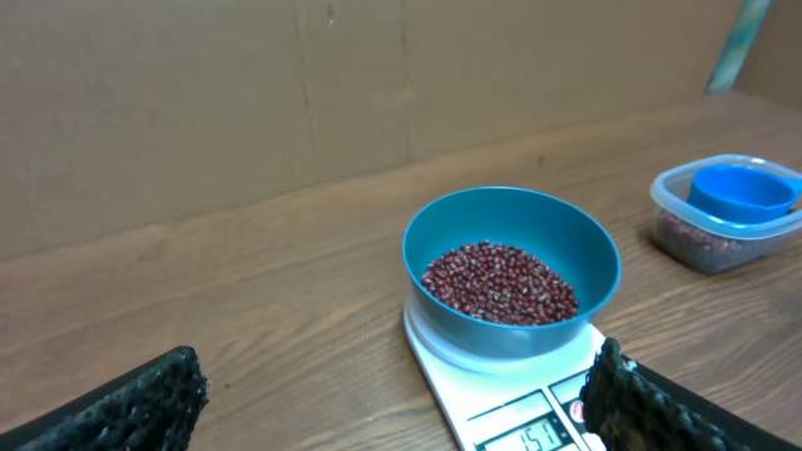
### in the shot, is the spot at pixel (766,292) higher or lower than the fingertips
higher

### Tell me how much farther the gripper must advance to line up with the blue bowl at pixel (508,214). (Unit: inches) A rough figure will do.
11

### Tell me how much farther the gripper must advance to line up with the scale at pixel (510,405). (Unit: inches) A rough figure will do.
6

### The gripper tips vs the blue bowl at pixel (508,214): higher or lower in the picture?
lower

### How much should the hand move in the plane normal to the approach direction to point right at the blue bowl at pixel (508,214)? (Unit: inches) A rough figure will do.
right by 4 and down by 4

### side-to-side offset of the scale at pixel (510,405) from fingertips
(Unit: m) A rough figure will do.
right by 0.08

